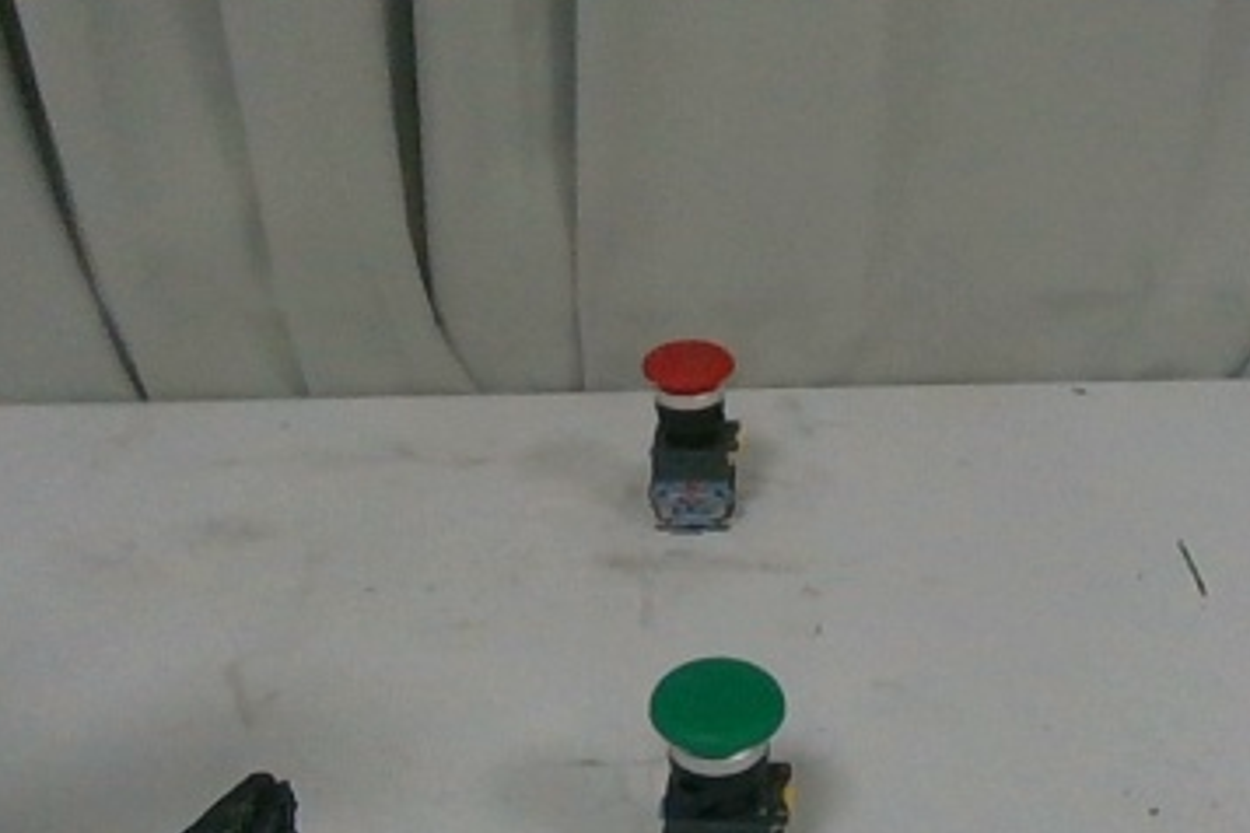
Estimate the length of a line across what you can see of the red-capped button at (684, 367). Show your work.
Physical size: about 3.6 cm
Edge pixels: (646, 367), (733, 367)
Apparent size = 733 - 646 = 87 px
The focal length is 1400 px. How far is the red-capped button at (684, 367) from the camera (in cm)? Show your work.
Depth = focal length * physical size / apparent size = 1400 * 3.6 / 87 = 57.9 cm
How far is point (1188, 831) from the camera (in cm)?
44.8
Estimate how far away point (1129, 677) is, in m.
0.52
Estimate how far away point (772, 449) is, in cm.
66.5
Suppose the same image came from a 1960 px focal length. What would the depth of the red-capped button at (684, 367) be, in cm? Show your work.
Depth = focal length * physical size / apparent size = 1960 * 3.6 / 87 = 81.1 cm
